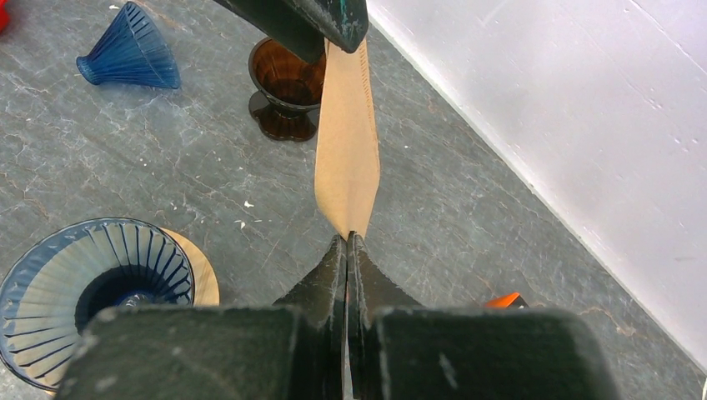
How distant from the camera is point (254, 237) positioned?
39.7 cm

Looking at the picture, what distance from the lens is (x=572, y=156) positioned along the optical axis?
0.50 metres

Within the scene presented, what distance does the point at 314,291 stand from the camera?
88 millimetres

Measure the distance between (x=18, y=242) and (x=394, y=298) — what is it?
15.88 inches

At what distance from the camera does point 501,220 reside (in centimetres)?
51.1

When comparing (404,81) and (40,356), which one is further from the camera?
(404,81)

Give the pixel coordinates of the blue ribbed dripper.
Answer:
[92, 283]

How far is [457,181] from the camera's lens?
0.51 m

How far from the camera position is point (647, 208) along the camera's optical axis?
1.547ft

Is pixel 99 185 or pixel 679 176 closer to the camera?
pixel 99 185

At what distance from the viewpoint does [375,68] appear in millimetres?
551

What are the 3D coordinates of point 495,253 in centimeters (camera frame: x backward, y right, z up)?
(-48.6, 19.5, -7.1)

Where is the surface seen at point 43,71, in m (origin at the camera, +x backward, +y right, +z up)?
(-0.397, -0.342, 0.144)

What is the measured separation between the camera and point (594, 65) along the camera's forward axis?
426mm

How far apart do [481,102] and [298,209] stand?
339mm

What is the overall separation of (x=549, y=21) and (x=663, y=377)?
502 mm

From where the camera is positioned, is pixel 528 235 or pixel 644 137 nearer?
pixel 644 137

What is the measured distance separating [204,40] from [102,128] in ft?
0.58

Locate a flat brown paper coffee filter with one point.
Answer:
(346, 142)
